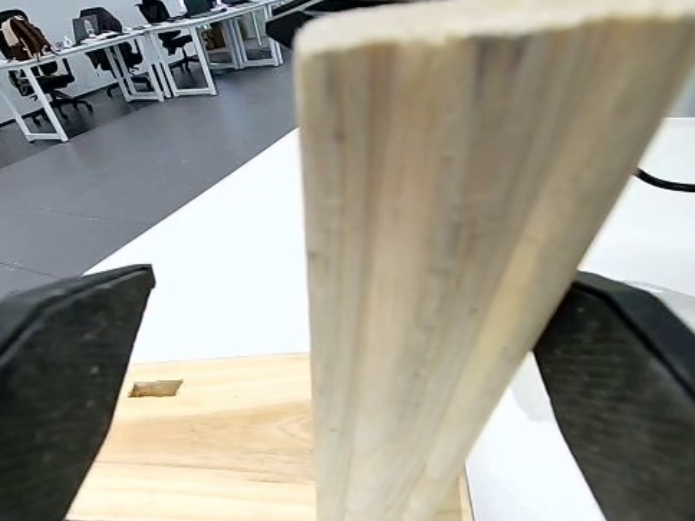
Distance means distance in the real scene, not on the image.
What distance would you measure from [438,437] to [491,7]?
0.081 metres

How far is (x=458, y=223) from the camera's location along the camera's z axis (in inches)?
2.46

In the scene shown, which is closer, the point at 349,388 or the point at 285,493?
the point at 349,388

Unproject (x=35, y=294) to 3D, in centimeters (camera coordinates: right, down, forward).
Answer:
(-5.0, 0.6, 7.1)

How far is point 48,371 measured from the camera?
0.063m

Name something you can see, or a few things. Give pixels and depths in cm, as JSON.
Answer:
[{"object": "leg", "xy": [464, 276], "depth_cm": 6.4}]

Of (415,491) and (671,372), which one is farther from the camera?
(415,491)

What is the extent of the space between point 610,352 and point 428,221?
0.111 ft

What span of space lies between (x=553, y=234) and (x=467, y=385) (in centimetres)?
3.2

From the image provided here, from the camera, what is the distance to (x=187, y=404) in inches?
8.89

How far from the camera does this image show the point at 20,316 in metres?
0.065

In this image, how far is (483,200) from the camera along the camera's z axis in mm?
60

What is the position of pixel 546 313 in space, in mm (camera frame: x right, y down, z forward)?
(32, 9, 69)

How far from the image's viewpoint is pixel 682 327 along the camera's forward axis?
6.0 cm

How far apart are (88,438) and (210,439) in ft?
0.472

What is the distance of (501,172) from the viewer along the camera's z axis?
57 mm

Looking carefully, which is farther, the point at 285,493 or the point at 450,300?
the point at 285,493

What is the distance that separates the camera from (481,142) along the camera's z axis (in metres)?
0.054
